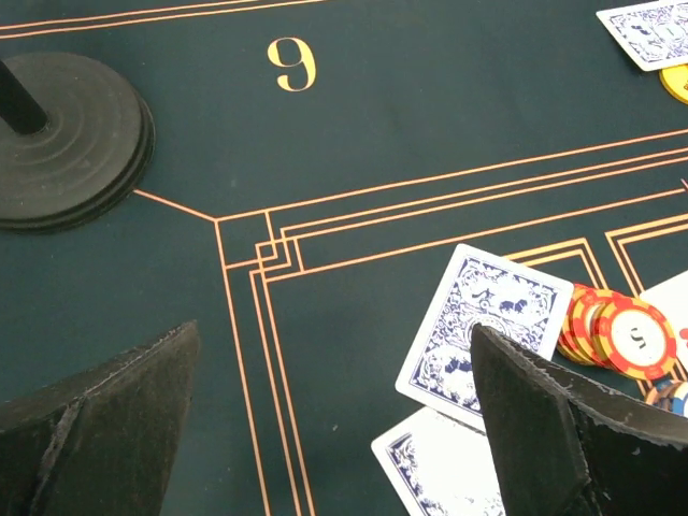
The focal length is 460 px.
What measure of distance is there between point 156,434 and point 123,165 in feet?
0.564

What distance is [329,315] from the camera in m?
0.235

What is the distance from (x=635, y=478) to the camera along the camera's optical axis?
0.201 ft

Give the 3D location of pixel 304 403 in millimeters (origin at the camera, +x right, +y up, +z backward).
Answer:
(-18, -69, -218)

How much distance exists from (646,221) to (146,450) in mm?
283

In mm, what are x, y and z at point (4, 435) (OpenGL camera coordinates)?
(-51, -27, -70)

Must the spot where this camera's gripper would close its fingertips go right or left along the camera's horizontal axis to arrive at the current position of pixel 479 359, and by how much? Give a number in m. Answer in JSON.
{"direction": "right", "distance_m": 0.044}

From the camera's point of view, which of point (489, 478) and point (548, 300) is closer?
point (489, 478)

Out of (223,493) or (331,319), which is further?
(331,319)

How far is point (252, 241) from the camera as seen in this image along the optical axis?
0.248 m

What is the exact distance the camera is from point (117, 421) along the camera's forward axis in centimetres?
9.8

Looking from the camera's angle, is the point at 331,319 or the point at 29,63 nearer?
the point at 331,319

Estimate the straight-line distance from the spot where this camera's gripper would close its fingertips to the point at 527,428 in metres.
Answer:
0.066

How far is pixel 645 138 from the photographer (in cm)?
28.9

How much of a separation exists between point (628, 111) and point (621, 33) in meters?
0.067

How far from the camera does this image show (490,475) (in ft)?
0.677

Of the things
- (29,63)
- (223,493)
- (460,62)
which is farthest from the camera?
(460,62)

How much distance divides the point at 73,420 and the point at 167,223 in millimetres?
179

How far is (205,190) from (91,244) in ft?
0.210

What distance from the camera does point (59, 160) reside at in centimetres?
24.1

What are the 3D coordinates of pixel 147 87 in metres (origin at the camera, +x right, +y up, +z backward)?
(-0.118, 0.103, -0.282)

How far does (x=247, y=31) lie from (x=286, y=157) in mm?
101

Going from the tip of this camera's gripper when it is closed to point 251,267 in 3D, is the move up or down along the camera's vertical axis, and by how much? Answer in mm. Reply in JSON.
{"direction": "up", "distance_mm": 21}

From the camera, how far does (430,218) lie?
258 mm

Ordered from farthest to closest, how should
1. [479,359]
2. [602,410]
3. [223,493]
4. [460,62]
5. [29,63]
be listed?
[460,62], [29,63], [223,493], [479,359], [602,410]

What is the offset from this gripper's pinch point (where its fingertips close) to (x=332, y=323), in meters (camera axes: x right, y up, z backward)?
(-0.002, -0.007, -0.085)

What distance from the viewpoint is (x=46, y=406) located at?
86 mm
